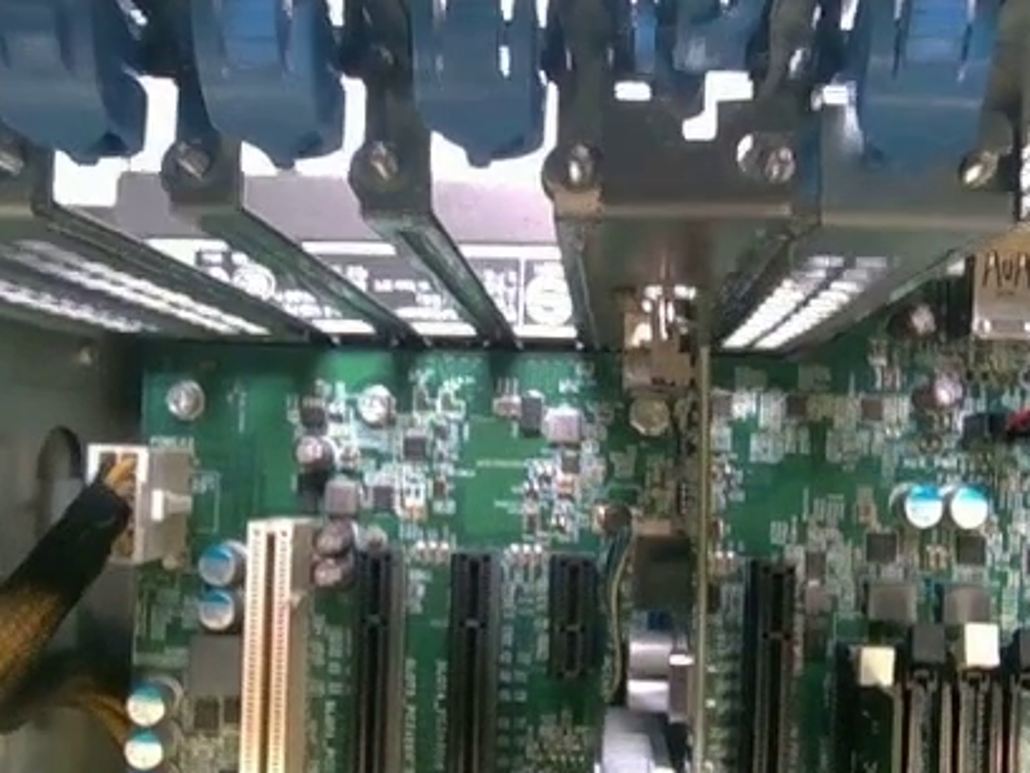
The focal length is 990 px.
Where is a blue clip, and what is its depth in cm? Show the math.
Location: (489, 66)
Opposite edges: (413, 78), (541, 66)
Apparent span = √((541 − 413)² + (78 − 66)²) = 129 px
Real span ≈ 1.2 cm
Distance from the camera = focal length × real span ÷ apparent span = 990 × 1.2 ÷ 129 = 9.2 cm
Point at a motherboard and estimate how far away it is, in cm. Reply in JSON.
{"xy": [436, 472], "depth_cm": 21.3}
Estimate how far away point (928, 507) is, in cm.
20.1
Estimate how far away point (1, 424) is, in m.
0.180
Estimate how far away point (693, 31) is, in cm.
9.2
